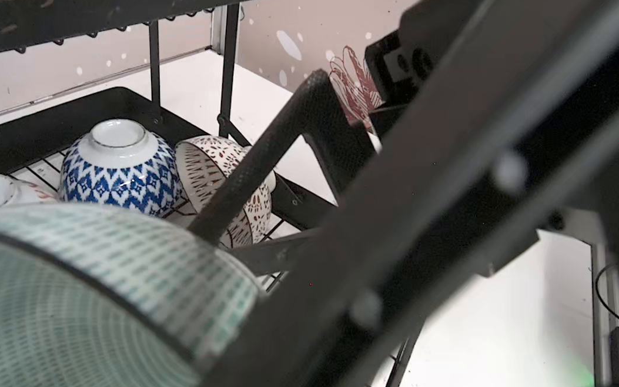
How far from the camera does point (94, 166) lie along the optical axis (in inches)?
14.14

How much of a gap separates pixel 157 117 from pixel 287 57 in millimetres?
375

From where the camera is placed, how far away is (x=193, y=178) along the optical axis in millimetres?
395

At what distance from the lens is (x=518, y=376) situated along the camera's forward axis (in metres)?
0.37

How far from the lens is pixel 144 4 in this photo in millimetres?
191

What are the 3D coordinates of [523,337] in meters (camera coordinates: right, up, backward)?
(0.220, -0.138, -0.404)

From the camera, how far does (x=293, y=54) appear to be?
75.9 cm

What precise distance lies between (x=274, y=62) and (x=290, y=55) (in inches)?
1.69

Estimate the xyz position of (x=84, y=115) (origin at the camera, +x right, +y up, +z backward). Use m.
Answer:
(-0.245, 0.080, -0.433)

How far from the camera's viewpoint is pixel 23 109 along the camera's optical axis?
50.6 cm

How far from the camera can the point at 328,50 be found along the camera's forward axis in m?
0.71

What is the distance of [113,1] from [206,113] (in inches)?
16.69

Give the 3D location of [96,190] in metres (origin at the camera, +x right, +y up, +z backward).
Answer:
(-0.191, 0.003, -0.357)

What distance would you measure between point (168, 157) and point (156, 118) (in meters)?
0.09

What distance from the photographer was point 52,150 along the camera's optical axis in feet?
1.37

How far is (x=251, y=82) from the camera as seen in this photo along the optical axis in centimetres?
69.8
